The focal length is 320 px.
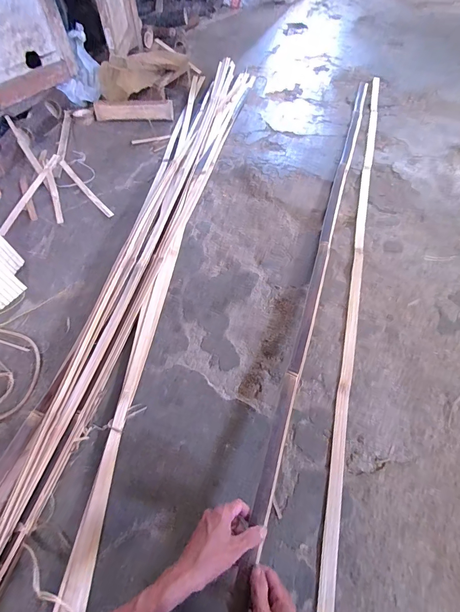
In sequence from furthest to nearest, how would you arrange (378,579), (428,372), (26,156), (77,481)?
(26,156), (428,372), (77,481), (378,579)

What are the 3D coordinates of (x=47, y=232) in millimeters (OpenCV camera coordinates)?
(-546, -221, 958)

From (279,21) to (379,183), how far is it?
1685mm

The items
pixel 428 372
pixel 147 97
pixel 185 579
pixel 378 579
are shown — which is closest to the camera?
pixel 185 579

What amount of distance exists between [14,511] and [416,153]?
1497mm

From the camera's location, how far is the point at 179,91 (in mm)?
1401

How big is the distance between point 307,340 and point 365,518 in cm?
33.1

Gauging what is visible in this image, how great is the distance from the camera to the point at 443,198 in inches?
40.57

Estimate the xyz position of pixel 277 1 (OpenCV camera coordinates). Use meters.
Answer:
(0.312, -2.009, 2.102)

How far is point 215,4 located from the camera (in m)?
2.05

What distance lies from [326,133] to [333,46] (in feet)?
3.08

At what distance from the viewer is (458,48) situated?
1.81m

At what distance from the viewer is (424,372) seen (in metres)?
0.70

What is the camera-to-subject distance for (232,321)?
0.78m

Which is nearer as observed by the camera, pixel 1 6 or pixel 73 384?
pixel 73 384

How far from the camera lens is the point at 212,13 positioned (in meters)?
1.97

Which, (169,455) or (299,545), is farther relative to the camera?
(169,455)

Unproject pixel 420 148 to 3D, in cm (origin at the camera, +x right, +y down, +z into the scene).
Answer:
(70.1, -58.1, 117.5)

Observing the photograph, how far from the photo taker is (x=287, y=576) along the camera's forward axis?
0.51 m

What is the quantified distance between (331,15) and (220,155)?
5.860 ft

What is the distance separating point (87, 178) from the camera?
1.09 meters

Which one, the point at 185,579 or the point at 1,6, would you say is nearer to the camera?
the point at 185,579

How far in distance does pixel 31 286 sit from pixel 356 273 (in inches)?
34.19
